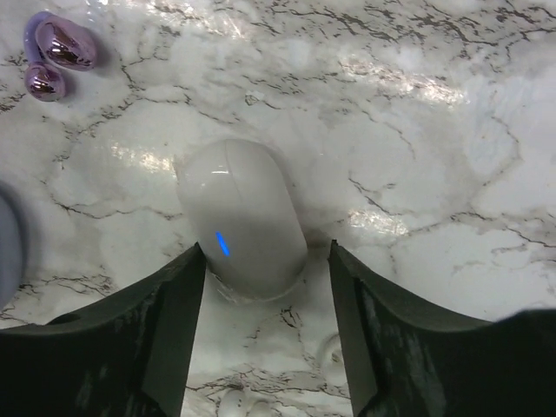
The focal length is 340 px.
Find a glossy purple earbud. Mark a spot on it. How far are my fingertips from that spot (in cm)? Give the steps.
Where the fingertips would meet: pixel (266, 255), depth: about 14.9 cm
Glossy purple earbud: pixel (62, 41), depth: about 11.0 cm
Forward = object depth - fingertip depth = 11.0 - 14.9 = -3.9 cm
Right of the fingertips: about -6.5 cm
Down from the fingertips: about -7.5 cm
Total distance = sqrt(forward^2 + right^2 + down^2) = sqrt((-3.9)^2 + (-6.5)^2 + (-7.5)^2) = 10.7 cm
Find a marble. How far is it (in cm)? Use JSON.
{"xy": [404, 113], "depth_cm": 13.2}
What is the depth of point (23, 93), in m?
0.129
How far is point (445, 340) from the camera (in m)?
0.045
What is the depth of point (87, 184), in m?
0.142
